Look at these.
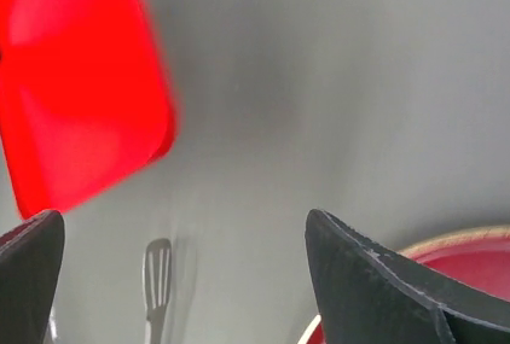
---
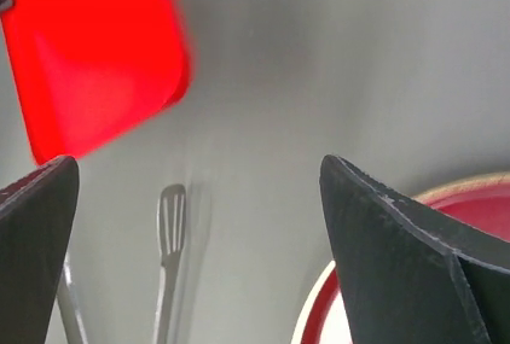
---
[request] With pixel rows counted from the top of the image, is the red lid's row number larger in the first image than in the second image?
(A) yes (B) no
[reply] (A)
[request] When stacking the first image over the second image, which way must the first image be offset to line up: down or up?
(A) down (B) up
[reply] (B)
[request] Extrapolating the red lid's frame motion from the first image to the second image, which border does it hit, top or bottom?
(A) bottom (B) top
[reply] (B)
